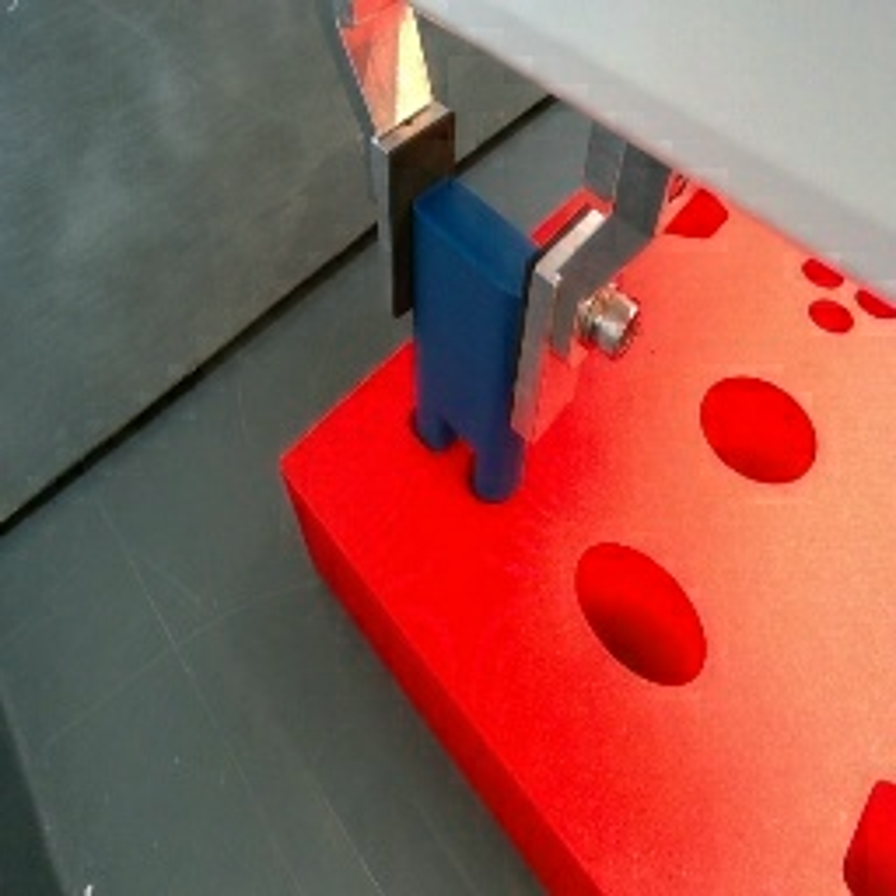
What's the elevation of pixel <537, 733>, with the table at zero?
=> Around 4.9 cm.
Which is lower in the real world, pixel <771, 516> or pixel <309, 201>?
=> Pixel <309, 201>.
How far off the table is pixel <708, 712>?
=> Around 4.9 cm.
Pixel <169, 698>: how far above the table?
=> Around 0.0 cm.
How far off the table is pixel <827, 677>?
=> Around 4.9 cm.
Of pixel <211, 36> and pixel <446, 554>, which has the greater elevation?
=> Pixel <211, 36>.
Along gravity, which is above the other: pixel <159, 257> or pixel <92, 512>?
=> Pixel <159, 257>.
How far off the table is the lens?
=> Around 18.8 cm.
